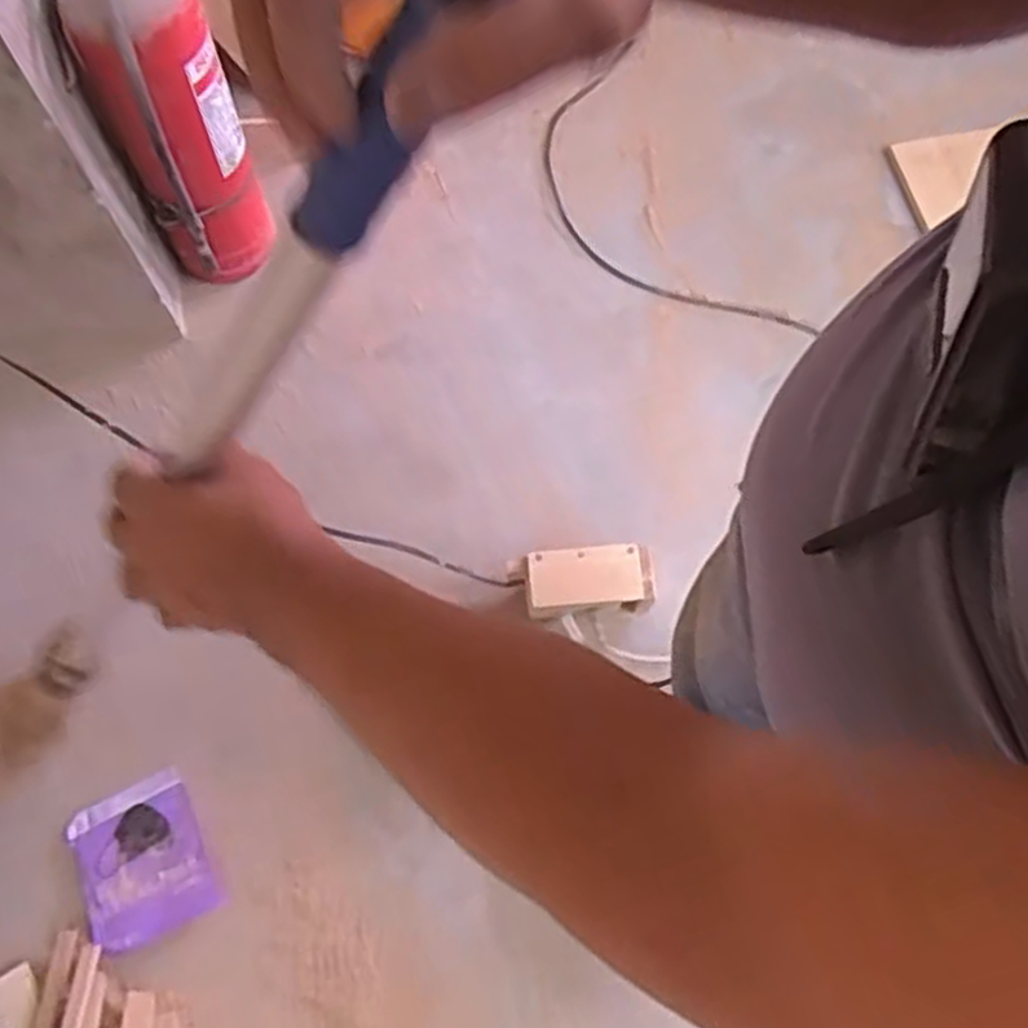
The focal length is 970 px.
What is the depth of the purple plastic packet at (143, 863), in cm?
121.6
